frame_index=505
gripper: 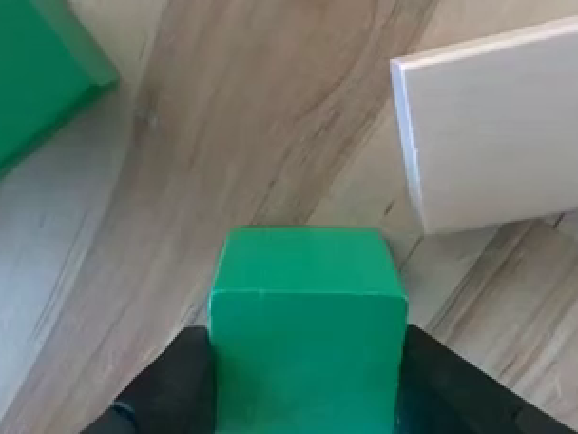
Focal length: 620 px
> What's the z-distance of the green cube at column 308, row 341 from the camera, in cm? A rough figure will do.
9cm
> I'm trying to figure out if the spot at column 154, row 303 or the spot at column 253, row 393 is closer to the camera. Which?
The spot at column 253, row 393
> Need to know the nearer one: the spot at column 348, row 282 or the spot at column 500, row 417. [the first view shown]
The spot at column 500, row 417
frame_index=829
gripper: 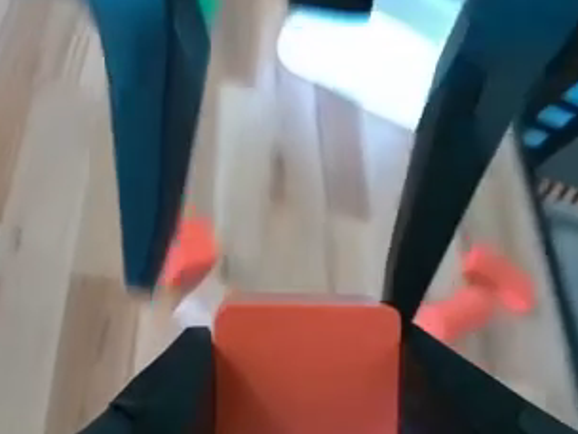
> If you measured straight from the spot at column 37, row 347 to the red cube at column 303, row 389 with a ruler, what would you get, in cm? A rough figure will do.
27cm
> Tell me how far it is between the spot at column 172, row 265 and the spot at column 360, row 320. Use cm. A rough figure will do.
28cm
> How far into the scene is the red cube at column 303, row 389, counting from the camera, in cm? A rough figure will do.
10cm
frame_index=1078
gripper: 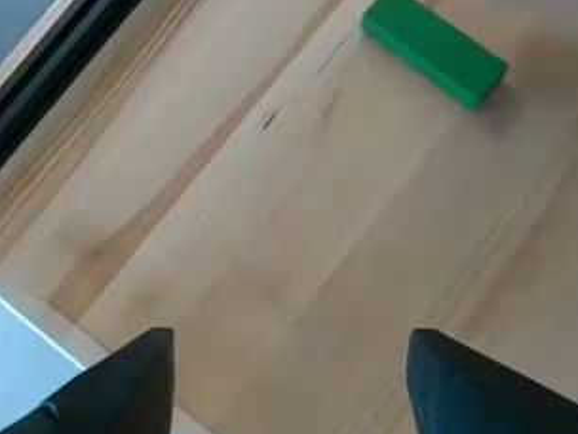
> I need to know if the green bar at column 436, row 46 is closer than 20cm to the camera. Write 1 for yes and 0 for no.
0
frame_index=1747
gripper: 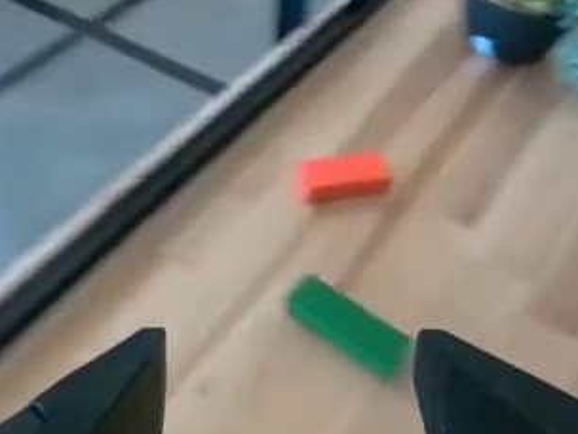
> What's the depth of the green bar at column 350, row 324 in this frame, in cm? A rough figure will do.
36cm
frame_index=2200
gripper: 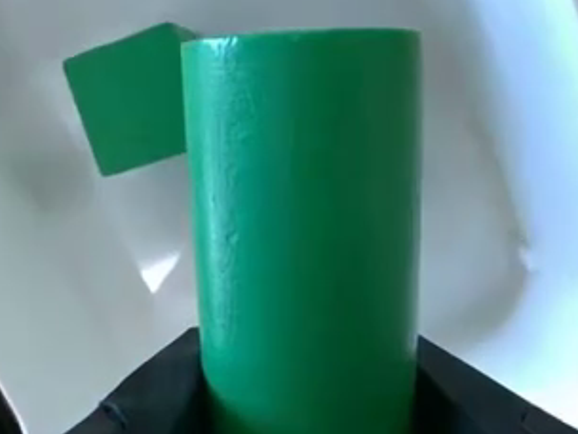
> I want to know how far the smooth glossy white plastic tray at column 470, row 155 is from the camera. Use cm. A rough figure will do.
18cm
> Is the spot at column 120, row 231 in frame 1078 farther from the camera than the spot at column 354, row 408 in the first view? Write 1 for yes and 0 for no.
1
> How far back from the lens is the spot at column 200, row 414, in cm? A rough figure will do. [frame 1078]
30cm
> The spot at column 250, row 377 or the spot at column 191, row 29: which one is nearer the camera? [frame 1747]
The spot at column 250, row 377
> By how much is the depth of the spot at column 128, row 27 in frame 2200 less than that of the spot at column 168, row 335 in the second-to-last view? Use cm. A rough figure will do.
19cm
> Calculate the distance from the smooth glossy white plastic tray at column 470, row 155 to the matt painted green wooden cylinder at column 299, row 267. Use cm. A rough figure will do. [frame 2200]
12cm
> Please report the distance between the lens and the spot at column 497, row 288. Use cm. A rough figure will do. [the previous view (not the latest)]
40cm
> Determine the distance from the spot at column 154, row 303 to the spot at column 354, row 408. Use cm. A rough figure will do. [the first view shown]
5cm
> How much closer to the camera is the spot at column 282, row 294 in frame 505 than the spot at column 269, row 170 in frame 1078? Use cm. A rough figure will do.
23cm
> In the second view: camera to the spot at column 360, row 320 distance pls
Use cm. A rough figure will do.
10cm
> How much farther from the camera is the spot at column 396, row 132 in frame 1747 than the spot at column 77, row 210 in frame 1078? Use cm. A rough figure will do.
16cm
